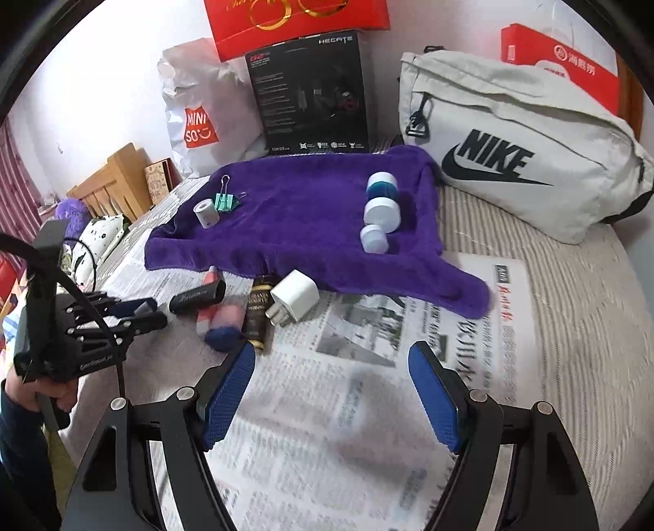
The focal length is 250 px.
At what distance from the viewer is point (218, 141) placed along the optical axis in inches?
15.56

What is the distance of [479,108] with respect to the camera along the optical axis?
0.695 ft

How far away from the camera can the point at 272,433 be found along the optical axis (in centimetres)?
13.9

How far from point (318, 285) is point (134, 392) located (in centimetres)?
20.5

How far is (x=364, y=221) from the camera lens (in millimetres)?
244

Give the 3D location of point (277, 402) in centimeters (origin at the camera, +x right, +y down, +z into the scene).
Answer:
(-3.8, 8.6, 15.6)

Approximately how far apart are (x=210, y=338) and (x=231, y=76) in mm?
475

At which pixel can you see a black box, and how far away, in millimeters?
[311,94], 348 millimeters

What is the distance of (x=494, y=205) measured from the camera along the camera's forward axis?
10.77 inches

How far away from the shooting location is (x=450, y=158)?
0.887 ft

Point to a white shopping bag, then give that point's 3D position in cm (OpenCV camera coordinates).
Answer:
(196, 118), at (-25.2, -29.7, 35.0)

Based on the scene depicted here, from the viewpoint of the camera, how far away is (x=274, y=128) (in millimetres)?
420

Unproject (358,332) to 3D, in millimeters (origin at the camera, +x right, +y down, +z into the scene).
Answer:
(20, 42, 189)

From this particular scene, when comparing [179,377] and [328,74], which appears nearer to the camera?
[179,377]

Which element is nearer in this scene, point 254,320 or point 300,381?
point 300,381

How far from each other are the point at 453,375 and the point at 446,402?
0.049ft

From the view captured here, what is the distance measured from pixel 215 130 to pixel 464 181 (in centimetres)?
42.5

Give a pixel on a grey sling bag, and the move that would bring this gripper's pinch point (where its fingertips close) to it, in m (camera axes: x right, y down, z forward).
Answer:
[523, 163], offset (0.213, -0.165, 0.070)

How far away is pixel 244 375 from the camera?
98mm

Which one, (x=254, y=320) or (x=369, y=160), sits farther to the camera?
(x=369, y=160)
